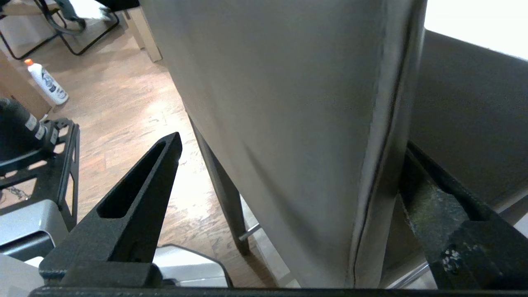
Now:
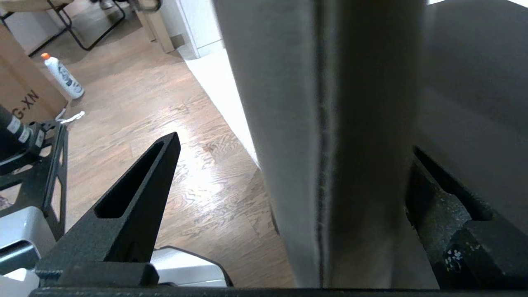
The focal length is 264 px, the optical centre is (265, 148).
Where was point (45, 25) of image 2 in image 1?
[37, 29]
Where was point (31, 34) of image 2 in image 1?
[24, 37]
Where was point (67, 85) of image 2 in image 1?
[50, 91]
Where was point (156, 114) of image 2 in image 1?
[135, 125]
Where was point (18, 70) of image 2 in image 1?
out of view
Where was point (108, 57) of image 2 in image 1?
[96, 63]
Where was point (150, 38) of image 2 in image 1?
[140, 46]
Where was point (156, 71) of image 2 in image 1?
[141, 80]
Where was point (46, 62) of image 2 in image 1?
[29, 68]
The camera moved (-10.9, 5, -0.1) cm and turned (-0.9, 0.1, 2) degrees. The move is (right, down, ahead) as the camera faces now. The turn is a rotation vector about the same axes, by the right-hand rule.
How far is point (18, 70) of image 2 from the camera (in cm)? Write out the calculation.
Same point in image 1: out of view, so can't triangulate
Estimated depth ≈ 119.5 cm
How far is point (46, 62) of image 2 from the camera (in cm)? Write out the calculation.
Same point in image 1: (29, 68)
Lens distortion: small
With the camera's turn undone = (29, 68) rotated by (0.9, -0.1, -2) degrees = (24, 72)
Shift in x = 24 - 46 = -22 px
Pixels from centre = 24 - 265 = -241 px
Depth = (focal length * move right - pixels from centre * move ahead) / shift = (264 * (-10.9) - (-241) * (-0.1)) / (-22) = (-2877.6 - 24.1) / (-22) = -2901.7 / (-22) = 131.9 cm
